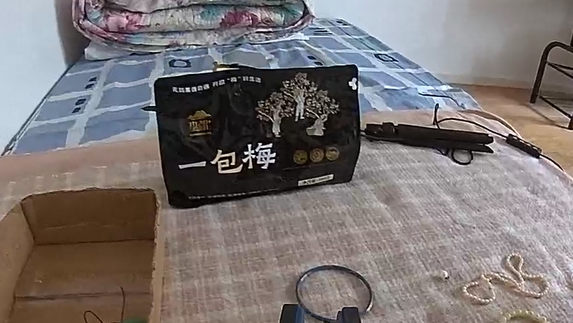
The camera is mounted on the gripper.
(1) I'd like the distance from the camera to the cardboard box at x=65, y=253. No need to be exact.
Solution: 36 cm
(2) I'd like the distance from the camera to the black snack bag. No need to be exact.
Solution: 43 cm
(3) I'm about to grab the black snack bag. How wide is it? No need to be exact.
Solution: 15 cm
